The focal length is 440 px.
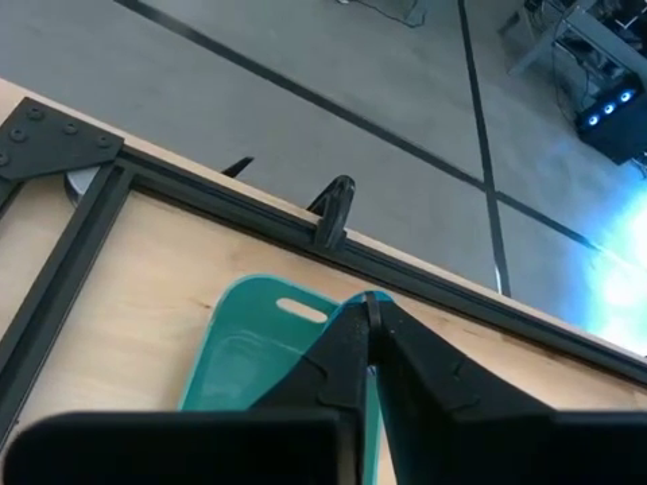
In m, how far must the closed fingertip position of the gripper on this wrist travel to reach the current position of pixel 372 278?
0.258

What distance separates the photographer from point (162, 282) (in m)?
0.283

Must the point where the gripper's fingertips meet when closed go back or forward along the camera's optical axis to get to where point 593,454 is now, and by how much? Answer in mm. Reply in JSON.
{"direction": "back", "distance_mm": 74}

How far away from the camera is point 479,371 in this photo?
0.226 feet

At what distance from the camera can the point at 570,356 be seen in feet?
1.469

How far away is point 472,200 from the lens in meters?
2.169

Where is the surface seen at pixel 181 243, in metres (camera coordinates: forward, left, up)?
(0.303, 0.098, -0.001)

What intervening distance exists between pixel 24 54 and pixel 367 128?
4.315ft

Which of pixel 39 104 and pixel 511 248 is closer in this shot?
pixel 39 104

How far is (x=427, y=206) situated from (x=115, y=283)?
1805mm

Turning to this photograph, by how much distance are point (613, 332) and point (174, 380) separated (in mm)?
2546

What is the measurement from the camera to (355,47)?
2363mm

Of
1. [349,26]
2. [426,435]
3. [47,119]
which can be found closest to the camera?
[426,435]

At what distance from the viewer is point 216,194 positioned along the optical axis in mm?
313

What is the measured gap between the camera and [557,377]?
42.2 cm

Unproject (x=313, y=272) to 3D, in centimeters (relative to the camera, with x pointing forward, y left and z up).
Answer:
(34.3, 0.8, -2.4)

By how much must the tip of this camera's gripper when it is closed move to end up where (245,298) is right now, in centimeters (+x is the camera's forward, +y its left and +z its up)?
(15.1, 5.9, -1.3)

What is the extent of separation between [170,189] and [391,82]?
7.467 ft

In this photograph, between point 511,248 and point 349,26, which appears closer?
point 511,248

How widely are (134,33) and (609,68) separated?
11.873ft

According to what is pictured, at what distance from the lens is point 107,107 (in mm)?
1390

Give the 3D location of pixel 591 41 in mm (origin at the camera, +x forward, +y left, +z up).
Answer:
(2984, -1868, 1407)

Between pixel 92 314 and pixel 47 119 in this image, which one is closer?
pixel 92 314

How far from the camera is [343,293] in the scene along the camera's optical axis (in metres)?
0.348

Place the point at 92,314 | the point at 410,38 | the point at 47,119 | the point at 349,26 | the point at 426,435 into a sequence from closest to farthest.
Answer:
the point at 426,435 → the point at 92,314 → the point at 47,119 → the point at 349,26 → the point at 410,38

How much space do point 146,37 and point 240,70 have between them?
36.6 cm

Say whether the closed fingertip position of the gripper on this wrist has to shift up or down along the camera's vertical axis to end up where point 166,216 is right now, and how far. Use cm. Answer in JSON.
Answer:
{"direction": "up", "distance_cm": 3.8}
